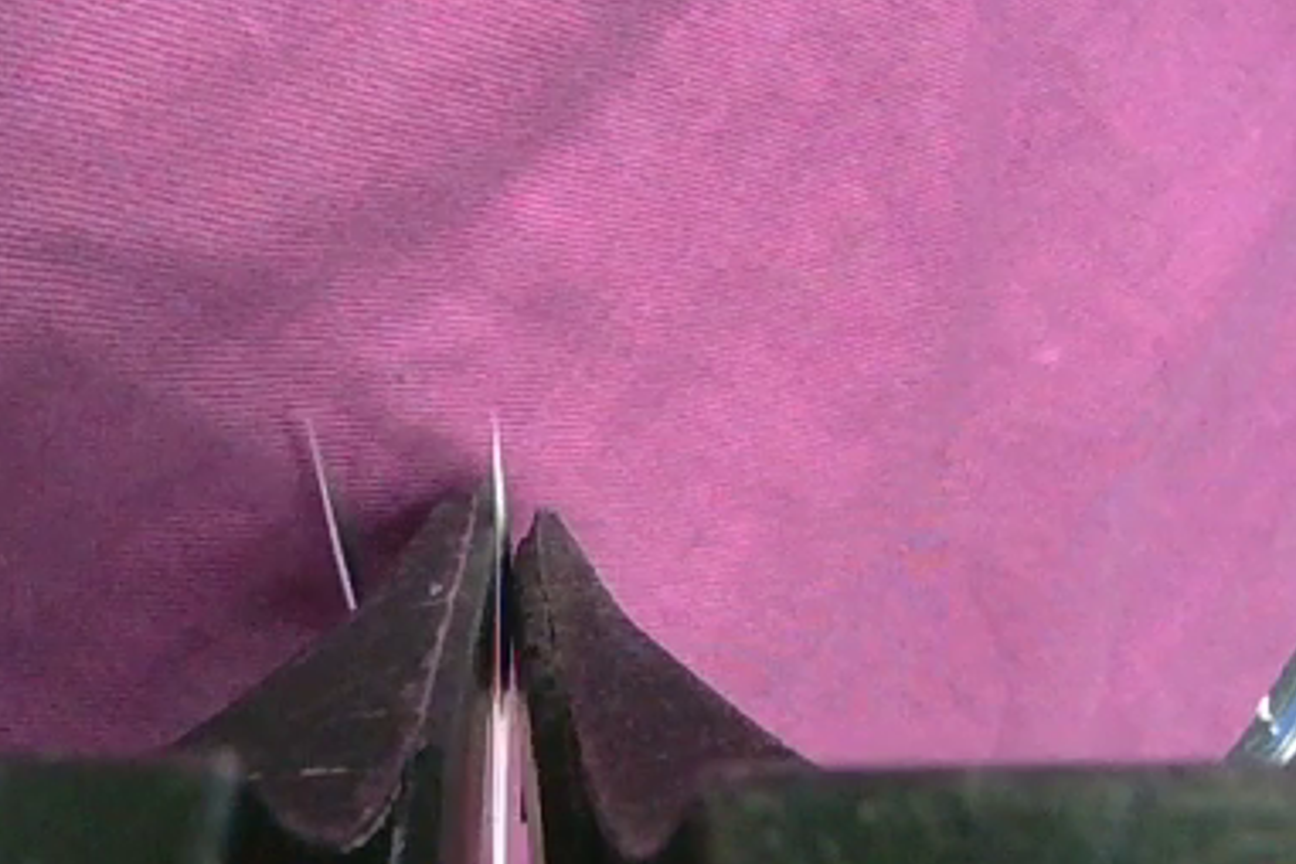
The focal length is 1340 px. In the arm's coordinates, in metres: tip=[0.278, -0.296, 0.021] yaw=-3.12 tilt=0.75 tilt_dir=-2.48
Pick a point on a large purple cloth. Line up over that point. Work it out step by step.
Large purple cloth: pixel (937, 45)
Where the gripper would land: (493, 524)
Error right in the picture ≈ 0.067 m
Error up in the picture ≈ 0.045 m
Picture right, in the arm's axes = (cos(yaw), sin(yaw)) = (cos(-3.12), sin(-3.12)) = (-1.000, -0.022)
Picture up, in the arm's axes = (-sin(yaw), cos(yaw)) = (0.022, -1.000)
Move = error right * picture right + error up * picture up = 0.067 * (-1.000, -0.022) + 0.045 * (0.022, -1.000) = (-0.066, -0.046) m
Target = tip + move = (0.278, -0.296) + (-0.066, -0.046) = (0.212, -0.342) m
Distance to move = sqrt((-0.066)^2 + (-0.046)^2) = 0.080 m
Already lined up (within 0.02 m)? 0.080 >= 0.02, so no
